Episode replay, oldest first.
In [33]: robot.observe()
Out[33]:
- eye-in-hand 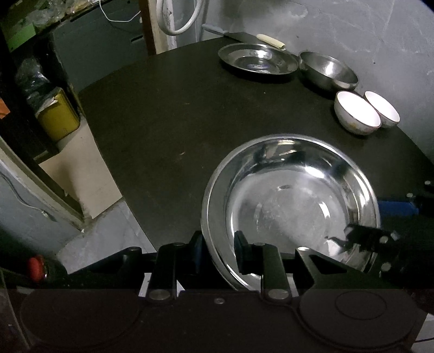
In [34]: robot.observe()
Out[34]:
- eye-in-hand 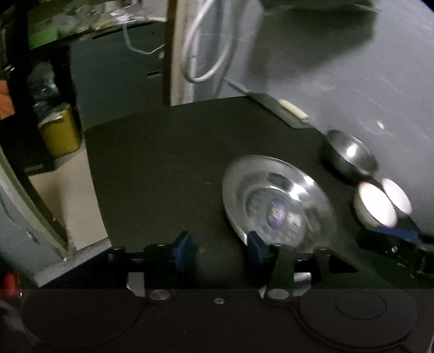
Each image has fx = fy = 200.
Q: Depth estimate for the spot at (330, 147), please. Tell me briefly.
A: 31cm.
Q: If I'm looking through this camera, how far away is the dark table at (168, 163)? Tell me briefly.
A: About 29cm from the camera.
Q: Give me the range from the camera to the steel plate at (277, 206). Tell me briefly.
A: Estimated at 19cm.
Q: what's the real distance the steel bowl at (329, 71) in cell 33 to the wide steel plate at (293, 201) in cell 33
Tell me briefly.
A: Best guess: 32cm.
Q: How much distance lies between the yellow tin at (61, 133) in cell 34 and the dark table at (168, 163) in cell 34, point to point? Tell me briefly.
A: Roughly 136cm.
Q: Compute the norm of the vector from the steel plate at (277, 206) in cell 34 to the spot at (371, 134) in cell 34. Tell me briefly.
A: It comes to 33cm.
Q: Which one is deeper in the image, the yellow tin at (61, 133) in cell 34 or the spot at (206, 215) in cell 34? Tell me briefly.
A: The yellow tin at (61, 133) in cell 34, it's more distant.
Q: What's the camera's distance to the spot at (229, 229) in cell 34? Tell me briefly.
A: Maybe 23cm.
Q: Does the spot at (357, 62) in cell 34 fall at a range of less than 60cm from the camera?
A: Yep
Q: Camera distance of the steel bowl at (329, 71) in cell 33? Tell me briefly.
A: About 32cm.
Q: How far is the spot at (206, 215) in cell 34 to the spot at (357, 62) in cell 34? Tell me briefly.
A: It comes to 43cm.
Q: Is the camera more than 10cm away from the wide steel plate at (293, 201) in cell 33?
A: Yep
